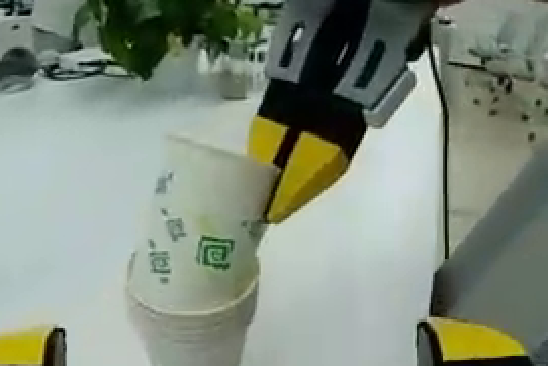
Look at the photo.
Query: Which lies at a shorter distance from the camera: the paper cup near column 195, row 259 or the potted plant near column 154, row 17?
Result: the paper cup
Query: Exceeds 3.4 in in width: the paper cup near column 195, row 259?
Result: no
